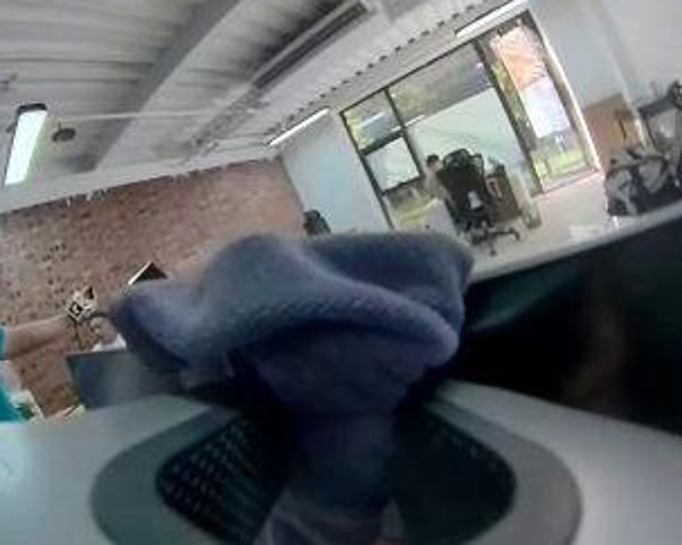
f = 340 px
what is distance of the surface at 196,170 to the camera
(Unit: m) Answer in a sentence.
From the lens, the surface at 196,170 is about 4.362 m away.

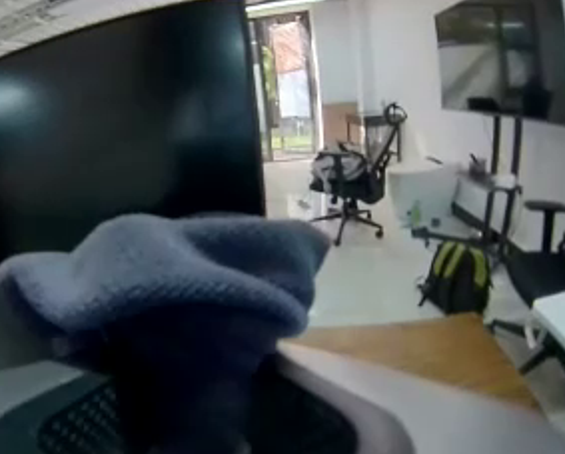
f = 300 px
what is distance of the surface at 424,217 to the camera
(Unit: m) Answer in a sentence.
From the lens, the surface at 424,217 is about 2.587 m away.

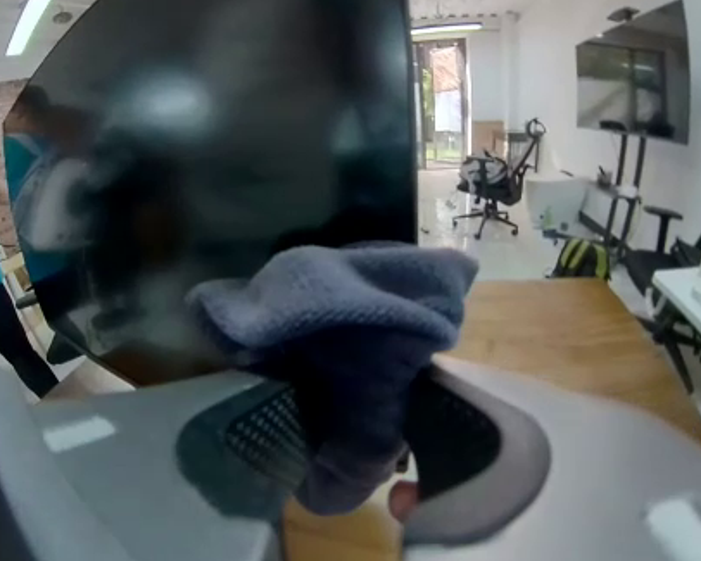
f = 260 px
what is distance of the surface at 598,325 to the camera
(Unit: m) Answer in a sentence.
From the lens, the surface at 598,325 is about 0.341 m away.

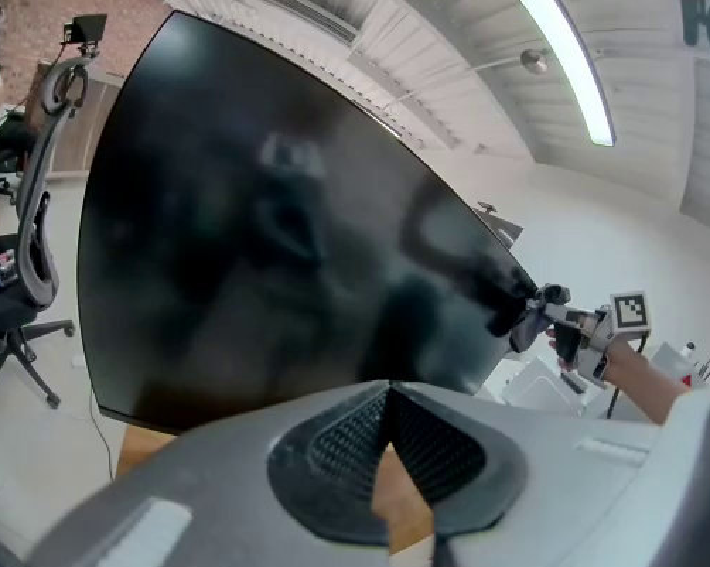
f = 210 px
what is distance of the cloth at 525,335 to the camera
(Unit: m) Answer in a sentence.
From the lens, the cloth at 525,335 is about 0.311 m away.

